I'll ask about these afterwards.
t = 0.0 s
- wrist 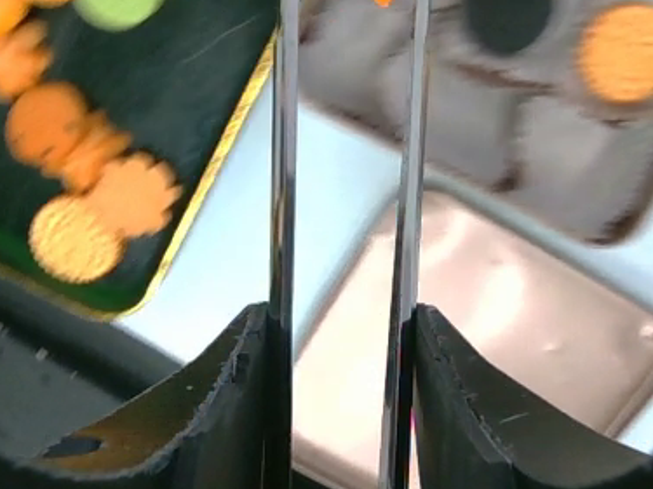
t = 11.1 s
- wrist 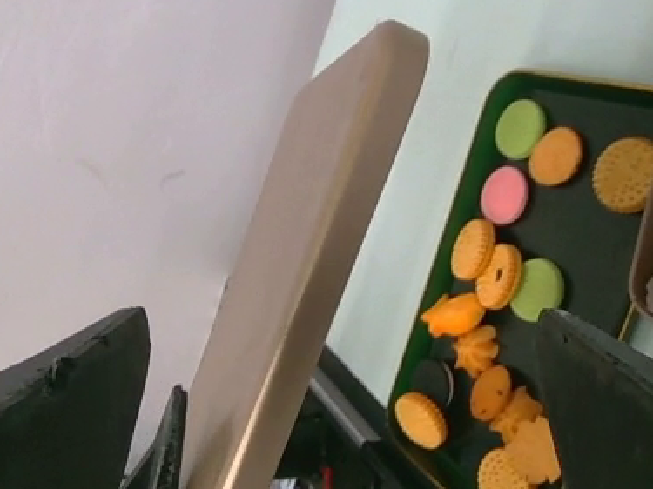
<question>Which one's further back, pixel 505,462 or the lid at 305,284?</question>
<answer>pixel 505,462</answer>
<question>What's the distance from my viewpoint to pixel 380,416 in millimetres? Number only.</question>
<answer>625</answer>
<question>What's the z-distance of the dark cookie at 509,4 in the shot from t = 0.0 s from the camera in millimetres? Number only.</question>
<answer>322</answer>
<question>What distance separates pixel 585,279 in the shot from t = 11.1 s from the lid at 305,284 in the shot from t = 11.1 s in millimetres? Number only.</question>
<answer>332</answer>
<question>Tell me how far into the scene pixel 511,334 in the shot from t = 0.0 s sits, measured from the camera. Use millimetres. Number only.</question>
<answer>386</answer>
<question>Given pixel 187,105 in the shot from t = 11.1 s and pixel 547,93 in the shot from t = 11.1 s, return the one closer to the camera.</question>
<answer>pixel 547,93 in the shot from t = 11.1 s</answer>
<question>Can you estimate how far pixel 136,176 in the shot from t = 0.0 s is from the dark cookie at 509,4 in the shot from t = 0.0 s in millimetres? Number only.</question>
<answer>205</answer>
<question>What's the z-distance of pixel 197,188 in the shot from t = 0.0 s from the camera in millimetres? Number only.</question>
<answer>367</answer>
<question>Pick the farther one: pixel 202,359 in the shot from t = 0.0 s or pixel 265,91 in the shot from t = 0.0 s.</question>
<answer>pixel 265,91 in the shot from t = 0.0 s</answer>
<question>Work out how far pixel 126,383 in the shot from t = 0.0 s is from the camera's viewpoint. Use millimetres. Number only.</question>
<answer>417</answer>
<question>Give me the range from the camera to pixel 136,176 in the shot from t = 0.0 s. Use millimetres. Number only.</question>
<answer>356</answer>
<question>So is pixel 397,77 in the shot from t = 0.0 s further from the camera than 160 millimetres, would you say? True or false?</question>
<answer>true</answer>
